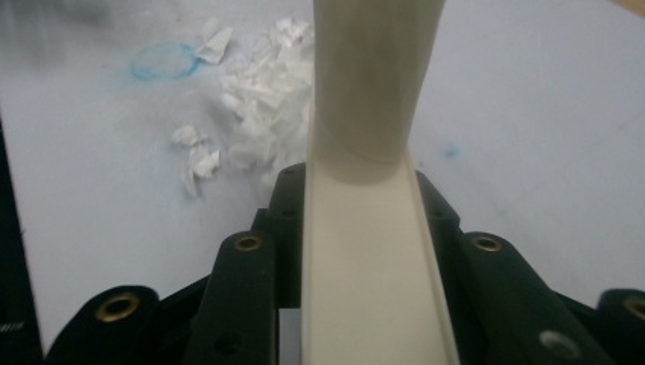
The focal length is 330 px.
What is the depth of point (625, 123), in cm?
22.7
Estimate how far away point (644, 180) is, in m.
0.201
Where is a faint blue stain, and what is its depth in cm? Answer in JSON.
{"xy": [166, 61], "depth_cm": 24.0}
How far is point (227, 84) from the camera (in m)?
0.229
